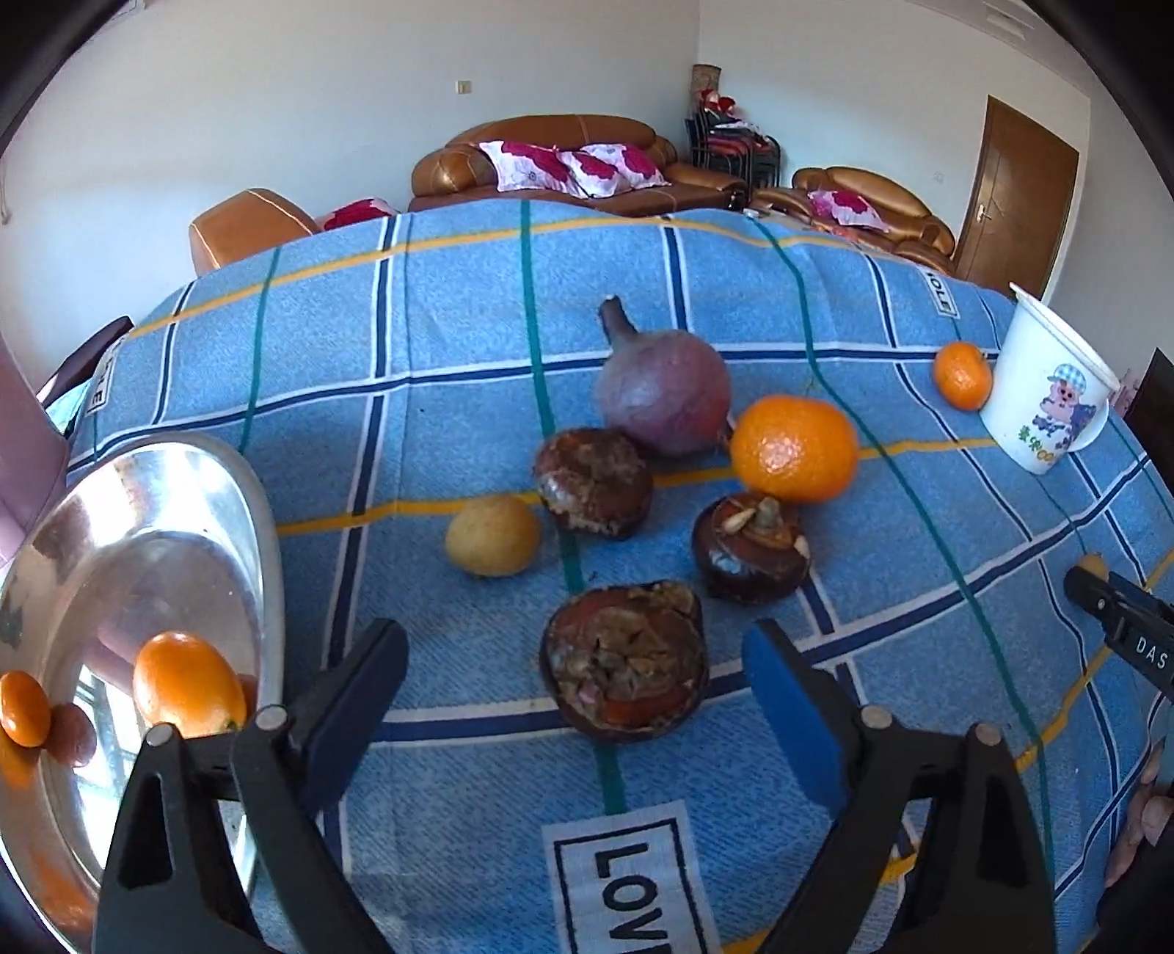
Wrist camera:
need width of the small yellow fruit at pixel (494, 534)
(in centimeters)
3.0 centimeters
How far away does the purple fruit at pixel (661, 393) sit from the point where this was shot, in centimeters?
14.6 centimeters
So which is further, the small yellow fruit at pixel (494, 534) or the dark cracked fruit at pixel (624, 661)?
the small yellow fruit
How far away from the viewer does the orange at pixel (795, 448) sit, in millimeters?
135 millimeters
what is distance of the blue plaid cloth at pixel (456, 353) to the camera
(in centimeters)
20.9 centimeters
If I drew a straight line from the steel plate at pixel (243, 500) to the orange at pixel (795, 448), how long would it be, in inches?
7.1 inches
